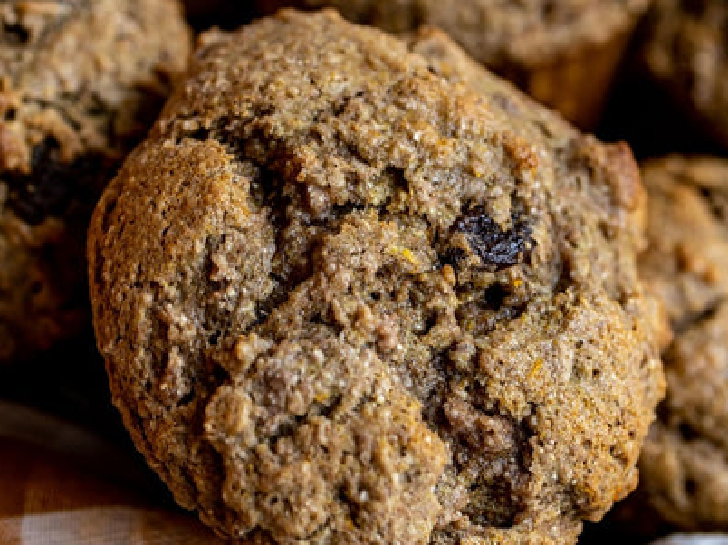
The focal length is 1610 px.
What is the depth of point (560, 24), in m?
0.247
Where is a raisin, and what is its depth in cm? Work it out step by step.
Pixel: (53, 183)
Endpoints: (8, 200), (105, 165)
Apparent span = √((105 − 8)² + (200 − 165)²) = 103 px
Actual span ≈ 1.4 cm
Distance = focal length × actual span / apparent span = 1610 × 1.4 / 103 = 21.9 cm
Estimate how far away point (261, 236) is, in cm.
19.6
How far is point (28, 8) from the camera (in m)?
0.223
